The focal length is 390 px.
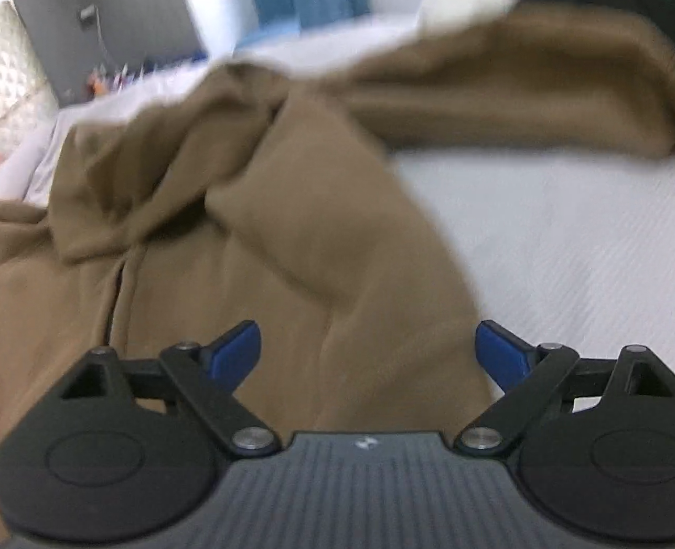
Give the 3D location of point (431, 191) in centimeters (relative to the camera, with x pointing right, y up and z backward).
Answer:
(7.8, 6.9, -31.3)

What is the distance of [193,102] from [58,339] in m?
0.249

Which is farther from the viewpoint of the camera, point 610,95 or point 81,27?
point 81,27

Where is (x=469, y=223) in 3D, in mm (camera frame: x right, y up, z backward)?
(98, 37, -278)

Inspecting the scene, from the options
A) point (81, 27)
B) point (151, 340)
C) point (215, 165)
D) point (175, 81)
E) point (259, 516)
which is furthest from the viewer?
point (81, 27)

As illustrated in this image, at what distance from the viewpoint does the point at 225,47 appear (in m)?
1.572

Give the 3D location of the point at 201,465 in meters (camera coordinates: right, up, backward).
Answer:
(-0.021, -0.030, -0.053)

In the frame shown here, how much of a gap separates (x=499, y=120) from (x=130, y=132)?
337mm

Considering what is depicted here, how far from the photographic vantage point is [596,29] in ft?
0.765

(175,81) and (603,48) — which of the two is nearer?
(603,48)

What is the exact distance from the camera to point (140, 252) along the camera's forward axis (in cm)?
31.8

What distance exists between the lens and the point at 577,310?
0.202 meters

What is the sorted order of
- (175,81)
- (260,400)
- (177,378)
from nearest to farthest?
1. (177,378)
2. (260,400)
3. (175,81)

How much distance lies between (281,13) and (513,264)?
2373 mm

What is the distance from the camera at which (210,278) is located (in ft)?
0.909

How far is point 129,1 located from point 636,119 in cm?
176.1

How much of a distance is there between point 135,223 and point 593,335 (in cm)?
36.5

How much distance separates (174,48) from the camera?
1351 mm

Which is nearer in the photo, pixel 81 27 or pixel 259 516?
pixel 259 516

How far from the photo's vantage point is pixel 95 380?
0.079 metres

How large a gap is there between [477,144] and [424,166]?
0.184 feet

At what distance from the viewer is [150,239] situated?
0.328 meters

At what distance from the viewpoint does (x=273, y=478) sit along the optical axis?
5.1 centimetres
